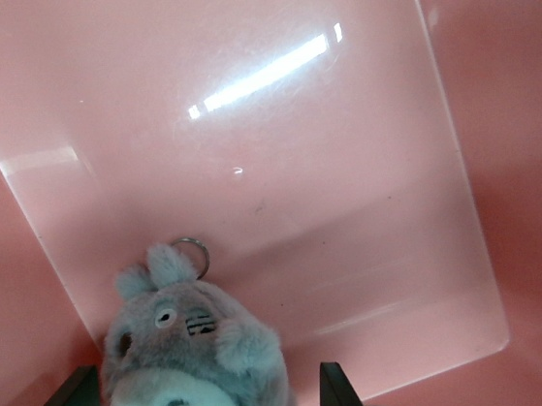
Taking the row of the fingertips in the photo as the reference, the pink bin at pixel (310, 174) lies above it.
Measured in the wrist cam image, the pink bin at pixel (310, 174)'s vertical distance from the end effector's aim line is 3.4 inches up.
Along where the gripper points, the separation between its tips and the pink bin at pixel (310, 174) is 1.4 inches.
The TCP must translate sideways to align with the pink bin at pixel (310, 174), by 2.0 inches right.
